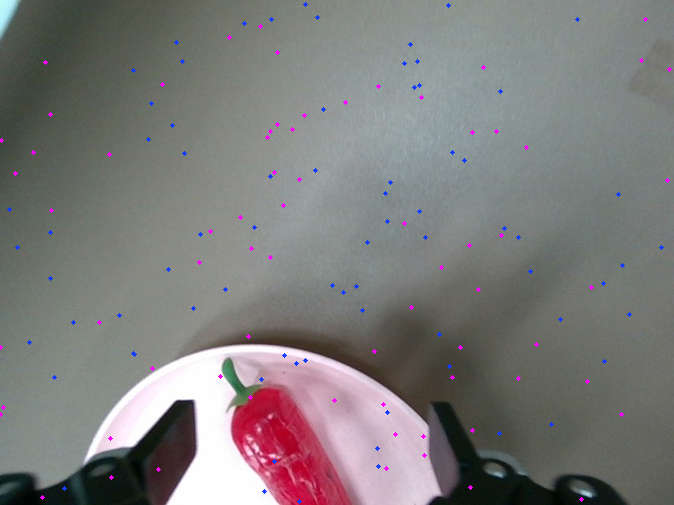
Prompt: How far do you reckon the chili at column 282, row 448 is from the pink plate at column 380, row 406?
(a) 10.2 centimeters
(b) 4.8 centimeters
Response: (b) 4.8 centimeters

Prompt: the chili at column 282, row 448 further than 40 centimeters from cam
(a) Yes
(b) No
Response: (b) No

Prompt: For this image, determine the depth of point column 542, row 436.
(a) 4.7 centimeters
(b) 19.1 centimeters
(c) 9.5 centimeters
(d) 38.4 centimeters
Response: (b) 19.1 centimeters

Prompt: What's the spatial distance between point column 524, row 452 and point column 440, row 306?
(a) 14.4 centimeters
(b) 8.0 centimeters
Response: (b) 8.0 centimeters

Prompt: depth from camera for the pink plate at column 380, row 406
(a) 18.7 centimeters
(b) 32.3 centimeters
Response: (a) 18.7 centimeters

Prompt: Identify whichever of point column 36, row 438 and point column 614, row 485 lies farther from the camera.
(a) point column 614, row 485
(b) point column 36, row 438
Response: (b) point column 36, row 438

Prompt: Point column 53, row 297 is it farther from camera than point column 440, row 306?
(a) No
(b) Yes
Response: (b) Yes

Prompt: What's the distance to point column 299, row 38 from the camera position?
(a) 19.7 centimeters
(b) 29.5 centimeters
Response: (a) 19.7 centimeters

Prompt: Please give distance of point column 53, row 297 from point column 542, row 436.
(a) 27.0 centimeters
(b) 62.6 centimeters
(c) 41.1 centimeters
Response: (a) 27.0 centimeters

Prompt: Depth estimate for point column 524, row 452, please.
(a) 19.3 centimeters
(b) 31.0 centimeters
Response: (a) 19.3 centimeters

